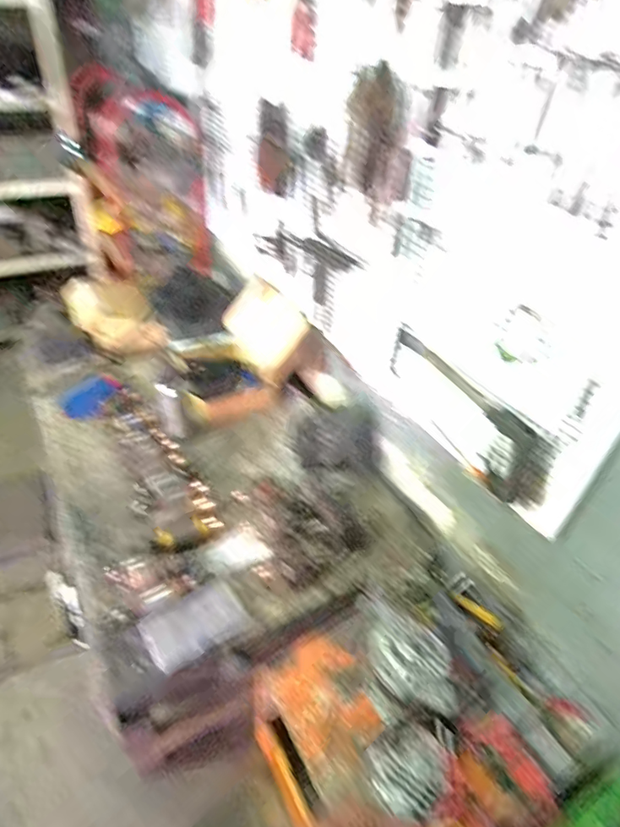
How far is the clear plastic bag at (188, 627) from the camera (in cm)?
93.5
